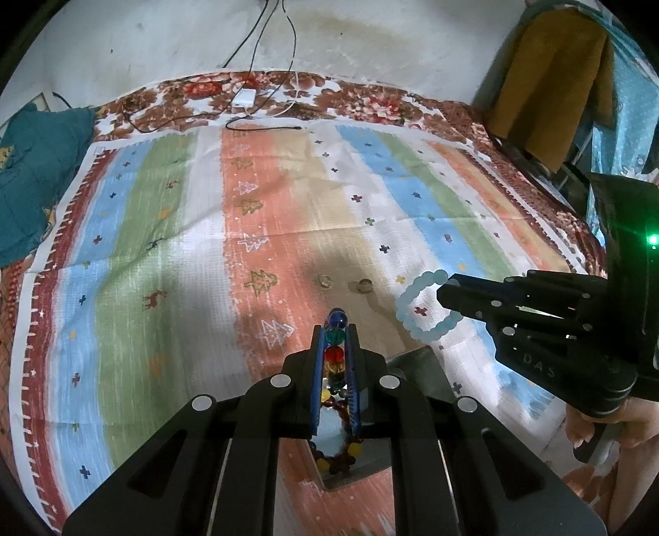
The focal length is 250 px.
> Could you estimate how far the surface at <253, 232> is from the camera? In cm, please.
The depth of the surface at <253, 232> is 34.7 cm.
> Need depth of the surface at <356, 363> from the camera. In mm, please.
Looking through the camera, the surface at <356, 363> is about 87 mm away.
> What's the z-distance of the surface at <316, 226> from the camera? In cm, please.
From the lens, the surface at <316, 226> is about 38.1 cm away.
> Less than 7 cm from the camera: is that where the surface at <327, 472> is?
No
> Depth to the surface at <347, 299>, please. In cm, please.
Looking through the camera, the surface at <347, 299> is about 31.7 cm away.
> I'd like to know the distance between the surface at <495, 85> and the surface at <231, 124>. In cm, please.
Taking depth into account, the surface at <495, 85> and the surface at <231, 124> are 142.7 cm apart.
